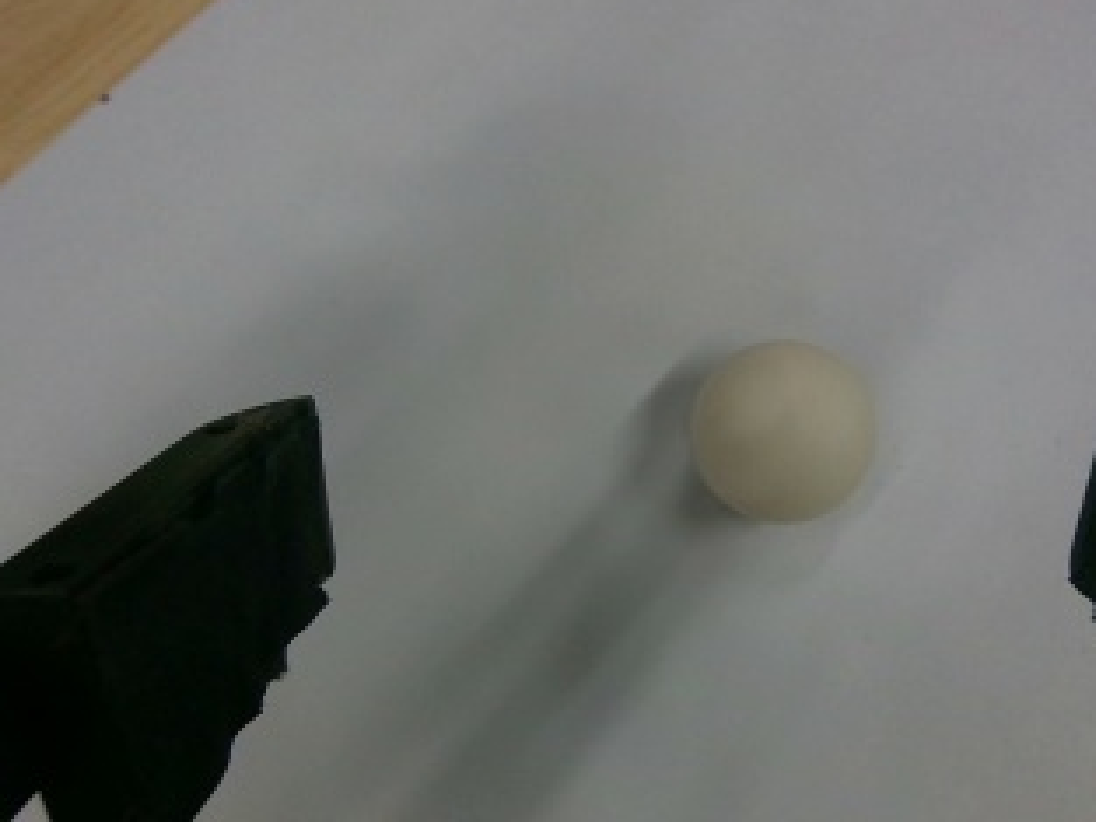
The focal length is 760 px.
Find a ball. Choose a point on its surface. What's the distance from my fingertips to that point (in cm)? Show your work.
Where the fingertips would meet: pixel (694, 453), depth: about 11.4 cm
Ball: pixel (782, 431), depth: about 15.1 cm
Ahead = object depth - fingertip depth = 15.1 - 11.4 = 3.7 cm
Right of the fingertips: about 2.1 cm
Down from the fingertips: about -0.2 cm
Straight-line distance = sqrt(ahead^2 + right^2 + down^2) = sqrt(3.7^2 + 2.1^2 + (-0.2)^2) = 4.3 cm
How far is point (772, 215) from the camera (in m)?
0.200
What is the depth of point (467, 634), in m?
0.178
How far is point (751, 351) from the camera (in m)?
0.162
